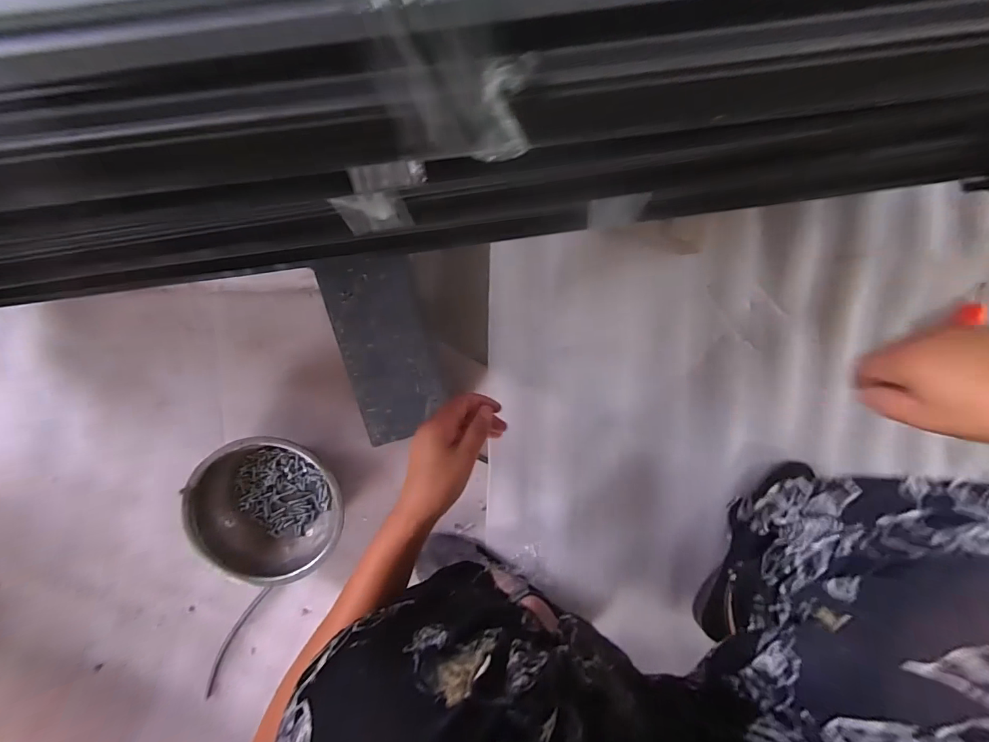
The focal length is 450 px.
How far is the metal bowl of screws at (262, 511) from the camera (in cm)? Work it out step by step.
Endpoints: (180, 509), (344, 510)
Physical span ≈ 20.9 cm
Apparent span = √((344 - 180)² + (510 - 509)²) = 164 px
Distance = focal length × physical span / apparent span = 450 × 20.9 / 164 = 57.3 cm
